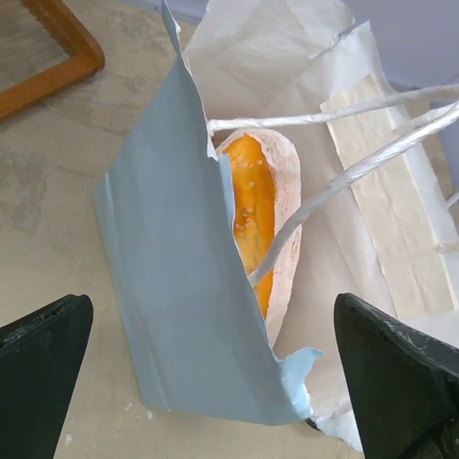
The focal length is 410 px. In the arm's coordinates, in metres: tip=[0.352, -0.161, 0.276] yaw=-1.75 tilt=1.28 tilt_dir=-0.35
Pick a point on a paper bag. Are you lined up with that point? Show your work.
Paper bag: at (277, 54)
Where the gripper would land if lowered vertically: (70, 360)
Gap right in the image: about 0.064 m
Gap up in the image: about 0.181 m
Image right, in the arm's axes = (cos(yaw), sin(yaw)) = (cos(-1.75), sin(-1.75)) = (-0.178, -0.984)
Image up, in the arm's axes = (-sin(yaw), cos(yaw)) = (0.984, -0.178)
Move = gap right * image right + gap up * image up = 0.064 * (-0.178, -0.984) + 0.181 * (0.984, -0.178) = (0.167, -0.095) m
Goal = tip + move = (0.352, -0.161) + (0.167, -0.095) = (0.519, -0.256) m
Distance to move = sqrt(0.167^2 + (-0.095)^2) = 0.192 m
Lined up (within 0.02 m)? 0.192 >= 0.02, so no
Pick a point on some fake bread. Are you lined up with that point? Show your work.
Fake bread: at (263, 158)
Where the gripper would land if lowered vertically: (70, 360)
Gap right in the image: about 0.054 m
Gap up in the image: about 0.100 m
Image right, in the arm's axes = (cos(yaw), sin(yaw)) = (cos(-1.75), sin(-1.75)) = (-0.178, -0.984)
Image up, in the arm's axes = (-sin(yaw), cos(yaw)) = (0.984, -0.178)
Move = gap right * image right + gap up * image up = 0.054 * (-0.178, -0.984) + 0.100 * (0.984, -0.178) = (0.089, -0.071) m
Goal = tip + move = (0.352, -0.161) + (0.089, -0.071) = (0.441, -0.232) m
Distance to move = sqrt(0.089^2 + (-0.071)^2) = 0.114 m
Lined up (within 0.02 m)? 0.114 >= 0.02, so no
